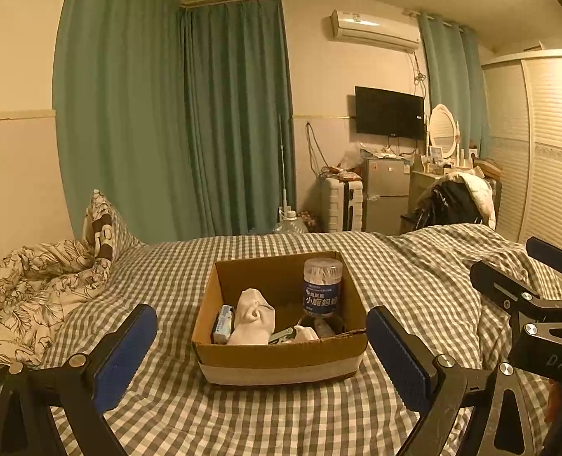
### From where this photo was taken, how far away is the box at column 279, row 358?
26.8 cm

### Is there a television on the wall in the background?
Yes, there is.

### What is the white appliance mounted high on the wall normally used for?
It is normally used for cooling or heating the air in a room.

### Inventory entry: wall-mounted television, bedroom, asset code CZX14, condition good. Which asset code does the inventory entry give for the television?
The inventory entry gives the asset code CZX14.

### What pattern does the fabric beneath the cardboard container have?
The fabric has a checked pattern of dark and light squares.

